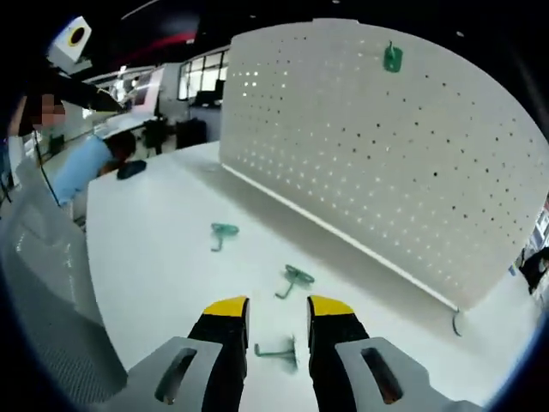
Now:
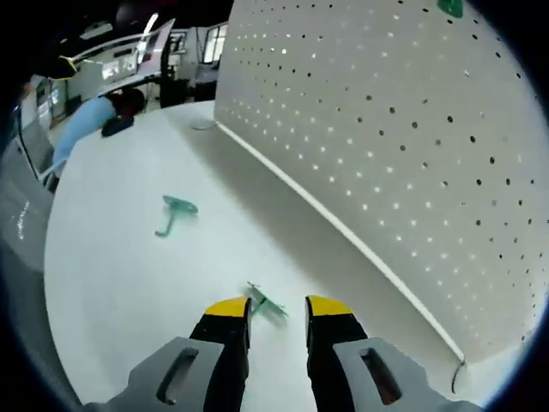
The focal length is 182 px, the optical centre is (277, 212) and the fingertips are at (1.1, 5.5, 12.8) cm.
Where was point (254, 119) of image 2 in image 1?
[257, 161]
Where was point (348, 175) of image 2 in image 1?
[344, 201]
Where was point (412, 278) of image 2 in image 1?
[408, 265]
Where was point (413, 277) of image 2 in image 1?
[407, 263]
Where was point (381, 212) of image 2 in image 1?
[372, 222]
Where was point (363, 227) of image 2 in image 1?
[362, 235]
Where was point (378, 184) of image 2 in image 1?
[365, 203]
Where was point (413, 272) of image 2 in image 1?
[407, 259]
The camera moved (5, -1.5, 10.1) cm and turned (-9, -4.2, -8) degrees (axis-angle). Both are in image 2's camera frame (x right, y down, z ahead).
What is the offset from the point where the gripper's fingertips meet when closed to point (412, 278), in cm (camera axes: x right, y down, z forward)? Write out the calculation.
In image 1: (408, 265)
Lens distortion: too large to triangulate
Estimated depth ≈ 15.9 cm
Right of the camera ≈ 15.6 cm
Down from the camera ≈ 7.7 cm
Offset = (right, down, depth) - fingertips = (15.6, 7.7, 15.9) - (1.1, 5.5, 12.8) = (14.5, 2.2, 3.1) cm
If I closed now, would that point be between the fingertips? no
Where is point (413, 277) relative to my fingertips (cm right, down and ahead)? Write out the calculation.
In image 1: (407, 263)
Lens distortion: too large to triangulate
Estimated depth ≈ 15.7 cm
Right of the camera ≈ 15.6 cm
Down from the camera ≈ 7.5 cm
Offset = (right, down, depth) - fingertips = (15.6, 7.5, 15.7) - (1.1, 5.5, 12.8) = (14.5, 2.0, 2.9) cm
If I closed now, would that point be between the fingertips? no
